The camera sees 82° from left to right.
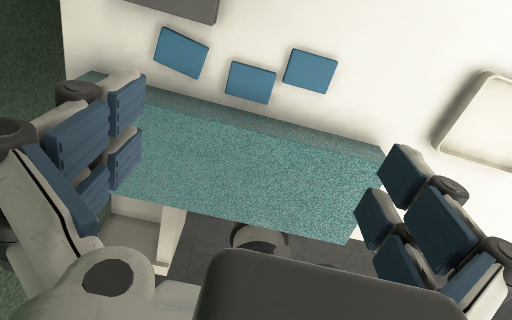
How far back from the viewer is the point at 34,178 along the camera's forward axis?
65 mm

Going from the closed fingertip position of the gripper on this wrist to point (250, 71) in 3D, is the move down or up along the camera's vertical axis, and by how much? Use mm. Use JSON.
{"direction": "up", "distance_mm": 93}

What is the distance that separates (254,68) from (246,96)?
0.109ft

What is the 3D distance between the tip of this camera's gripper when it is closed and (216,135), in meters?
0.18

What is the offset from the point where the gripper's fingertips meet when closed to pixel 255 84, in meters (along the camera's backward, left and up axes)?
(-0.181, 0.004, 0.081)

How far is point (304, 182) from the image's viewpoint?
13.74 inches

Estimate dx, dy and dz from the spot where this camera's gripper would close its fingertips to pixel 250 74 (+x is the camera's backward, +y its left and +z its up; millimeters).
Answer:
(-176, 9, 90)

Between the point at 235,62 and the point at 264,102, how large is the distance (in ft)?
0.18

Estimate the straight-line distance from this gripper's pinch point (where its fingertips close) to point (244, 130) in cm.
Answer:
16.9

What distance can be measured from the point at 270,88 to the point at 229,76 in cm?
4.8

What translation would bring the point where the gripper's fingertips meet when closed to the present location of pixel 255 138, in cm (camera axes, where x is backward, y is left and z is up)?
(-17.0, 0.4, 1.9)

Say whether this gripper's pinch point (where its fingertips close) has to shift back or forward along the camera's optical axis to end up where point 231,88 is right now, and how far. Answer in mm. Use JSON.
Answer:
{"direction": "forward", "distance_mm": 185}

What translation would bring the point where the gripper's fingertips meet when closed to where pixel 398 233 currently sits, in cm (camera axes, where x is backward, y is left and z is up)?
(1.9, -6.0, -3.7)

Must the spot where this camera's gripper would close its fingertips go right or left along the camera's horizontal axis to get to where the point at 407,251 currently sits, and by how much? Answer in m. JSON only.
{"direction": "right", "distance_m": 0.060}

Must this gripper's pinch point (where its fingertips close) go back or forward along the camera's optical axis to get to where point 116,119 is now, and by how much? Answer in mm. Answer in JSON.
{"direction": "back", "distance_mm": 36}

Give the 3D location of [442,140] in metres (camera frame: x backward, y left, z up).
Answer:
(-0.346, -0.220, 0.023)

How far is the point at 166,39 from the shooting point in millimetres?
309

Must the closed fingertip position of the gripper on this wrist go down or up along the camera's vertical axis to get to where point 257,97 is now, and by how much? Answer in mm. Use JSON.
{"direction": "up", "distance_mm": 68}

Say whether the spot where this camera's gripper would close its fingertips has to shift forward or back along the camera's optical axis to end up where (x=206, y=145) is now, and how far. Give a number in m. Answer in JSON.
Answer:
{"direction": "forward", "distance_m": 0.177}

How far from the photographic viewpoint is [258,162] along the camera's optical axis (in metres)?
0.34
